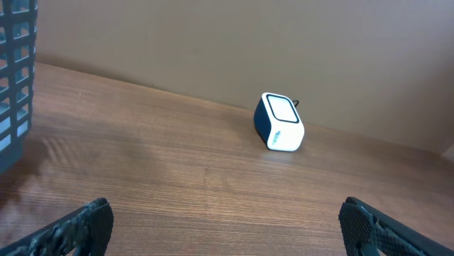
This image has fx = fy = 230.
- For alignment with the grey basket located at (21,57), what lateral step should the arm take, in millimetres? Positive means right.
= -203
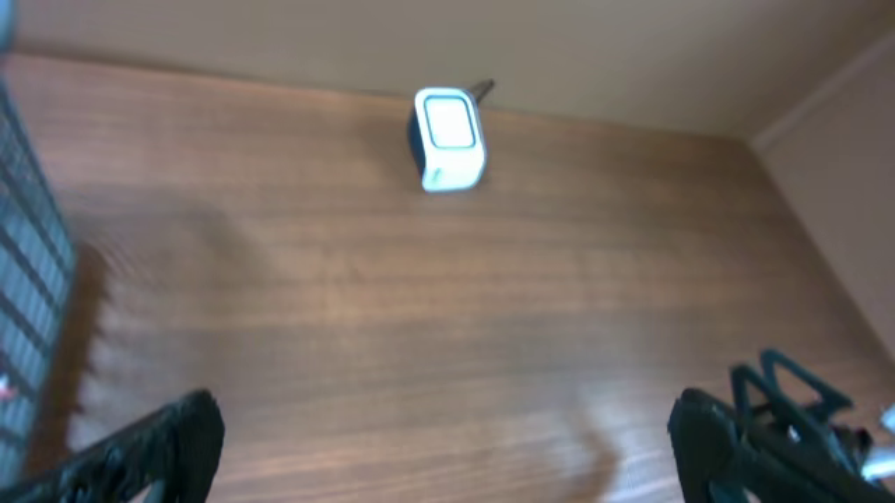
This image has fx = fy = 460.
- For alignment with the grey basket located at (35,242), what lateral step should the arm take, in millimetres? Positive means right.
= -320
